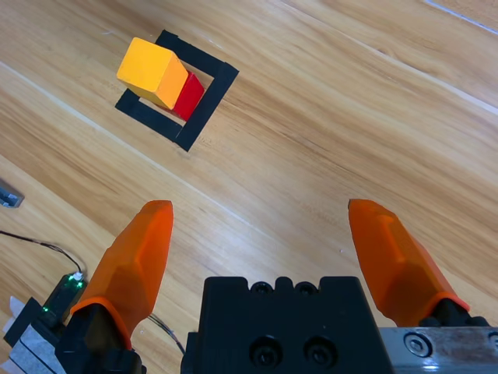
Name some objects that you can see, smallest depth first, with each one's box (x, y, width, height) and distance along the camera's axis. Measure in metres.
- orange cube: [117, 37, 71, 73]; 0.250 m
- red cube: [173, 72, 32, 49]; 0.306 m

